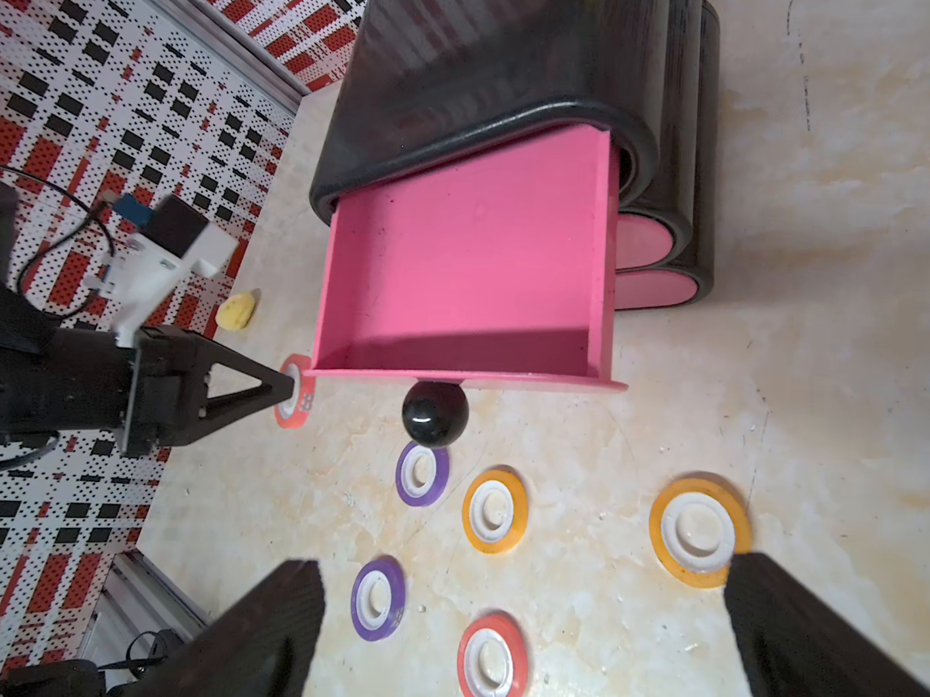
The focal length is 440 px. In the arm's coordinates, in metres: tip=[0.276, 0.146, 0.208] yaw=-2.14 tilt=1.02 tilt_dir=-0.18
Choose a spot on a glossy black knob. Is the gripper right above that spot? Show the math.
Glossy black knob: at (433, 413)
Spot straight below the gripper: (705, 577)
Gap right in the image: about -0.078 m
Gap up in the image: about 0.061 m
Image right, in the arm's axes = (cos(yaw), sin(yaw)) = (cos(-2.14), sin(-2.14)) = (-0.539, -0.842)
Image up, in the arm's axes = (-sin(yaw), cos(yaw)) = (0.842, -0.539)
Move = gap right * image right + gap up * image up = -0.078 * (-0.539, -0.842) + 0.061 * (0.842, -0.539) = (0.093, 0.033) m
Goal = tip + move = (0.276, 0.146) + (0.093, 0.033) = (0.369, 0.179) m
Length of the move = sqrt(0.093^2 + 0.033^2) = 0.099 m
Lined up (within 0.02 m)? 0.099 >= 0.02, so no
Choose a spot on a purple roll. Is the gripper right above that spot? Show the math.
Purple roll: at (376, 621)
Spot straight below the gripper: (705, 577)
Gap right in the image: about -0.261 m
Gap up in the image: about -0.036 m
Image right, in the arm's axes = (cos(yaw), sin(yaw)) = (cos(-2.14), sin(-2.14)) = (-0.539, -0.842)
Image up, in the arm's axes = (-sin(yaw), cos(yaw)) = (0.842, -0.539)
Move = gap right * image right + gap up * image up = -0.261 * (-0.539, -0.842) + (-0.036) * (0.842, -0.539) = (0.110, 0.239) m
Goal = tip + move = (0.276, 0.146) + (0.110, 0.239) = (0.386, 0.385) m
Length of the move = sqrt(0.110^2 + 0.239^2) = 0.263 m
Lined up (within 0.02 m)? 0.263 >= 0.02, so no
